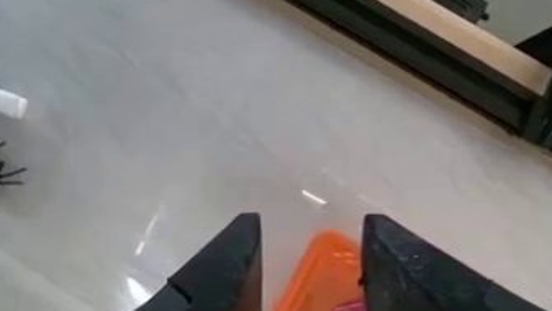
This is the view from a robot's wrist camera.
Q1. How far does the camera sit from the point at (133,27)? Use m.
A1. ~0.292 m

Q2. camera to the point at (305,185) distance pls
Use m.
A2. ~0.289 m

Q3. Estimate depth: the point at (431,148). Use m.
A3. ~0.293 m

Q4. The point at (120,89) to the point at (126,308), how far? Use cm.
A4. ~11.8 cm

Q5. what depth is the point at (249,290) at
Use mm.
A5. ~78 mm

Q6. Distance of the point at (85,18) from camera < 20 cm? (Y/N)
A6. N

